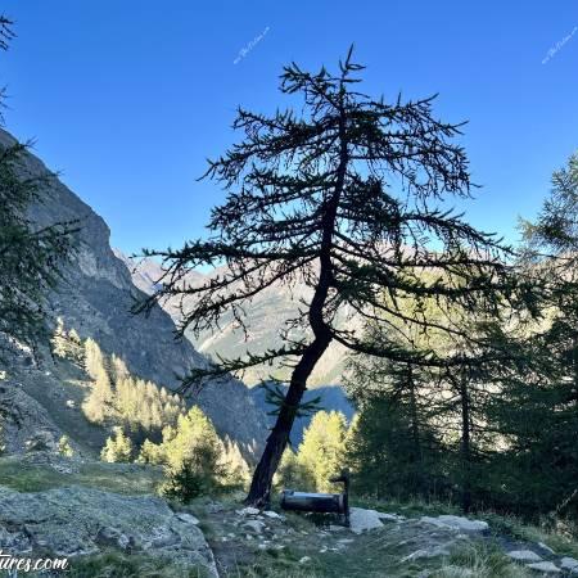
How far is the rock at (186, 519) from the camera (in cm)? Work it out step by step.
Edge pixels: (176, 513), (199, 523)
Actual size ≈ 41.9 cm
Size in the image = √((199 − 176)² + (523 − 513)²) = 25 px
Focal length ≈ 530 px
Distance = focal length × actual size ÷ size in the image = 530 × 41.9 ÷ 25 = 888.3 cm
